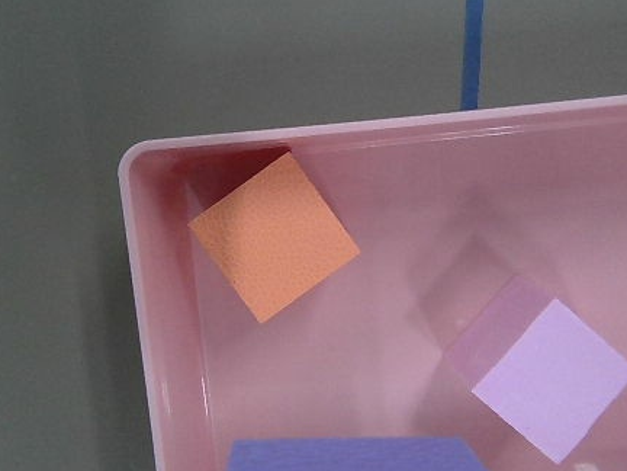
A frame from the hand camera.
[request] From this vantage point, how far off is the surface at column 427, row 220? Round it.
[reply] 39 cm
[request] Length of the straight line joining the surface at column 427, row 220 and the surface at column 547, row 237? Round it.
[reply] 7 cm
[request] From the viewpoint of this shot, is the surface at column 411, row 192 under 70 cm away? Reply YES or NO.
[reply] YES
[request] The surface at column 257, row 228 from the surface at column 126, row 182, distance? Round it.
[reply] 7 cm
